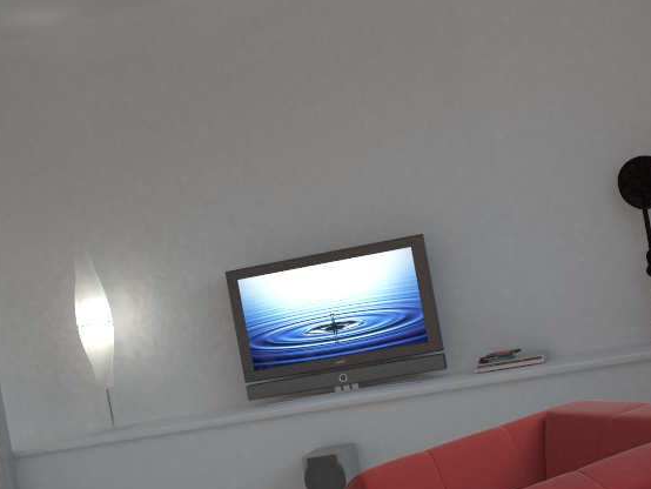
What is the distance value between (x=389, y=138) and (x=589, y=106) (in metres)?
1.31

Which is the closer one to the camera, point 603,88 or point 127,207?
point 603,88

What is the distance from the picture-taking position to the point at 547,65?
658 centimetres

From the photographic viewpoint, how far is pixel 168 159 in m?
7.38

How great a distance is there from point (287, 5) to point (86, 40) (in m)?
1.50

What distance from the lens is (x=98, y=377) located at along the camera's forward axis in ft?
23.5

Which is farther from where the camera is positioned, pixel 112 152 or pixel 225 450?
pixel 112 152

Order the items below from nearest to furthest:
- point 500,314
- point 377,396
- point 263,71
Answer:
point 377,396
point 500,314
point 263,71

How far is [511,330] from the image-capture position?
21.8 ft

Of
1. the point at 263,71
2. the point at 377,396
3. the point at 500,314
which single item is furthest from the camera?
the point at 263,71

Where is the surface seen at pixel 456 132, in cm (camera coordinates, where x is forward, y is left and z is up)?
(676, -85, 73)

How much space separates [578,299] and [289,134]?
2219 mm

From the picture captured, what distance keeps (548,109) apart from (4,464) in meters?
4.15

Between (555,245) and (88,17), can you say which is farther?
(88,17)

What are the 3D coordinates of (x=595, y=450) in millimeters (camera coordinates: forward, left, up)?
(3241, -859, -657)

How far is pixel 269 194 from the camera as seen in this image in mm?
7154

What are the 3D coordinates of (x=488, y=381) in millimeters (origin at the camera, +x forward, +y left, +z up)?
(6044, -956, -804)

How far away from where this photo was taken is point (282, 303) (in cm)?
687

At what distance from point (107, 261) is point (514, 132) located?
9.86ft

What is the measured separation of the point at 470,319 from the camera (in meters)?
6.73

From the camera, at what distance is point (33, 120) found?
770 centimetres

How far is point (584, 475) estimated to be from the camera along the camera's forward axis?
263 centimetres

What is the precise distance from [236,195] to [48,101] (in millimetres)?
1581
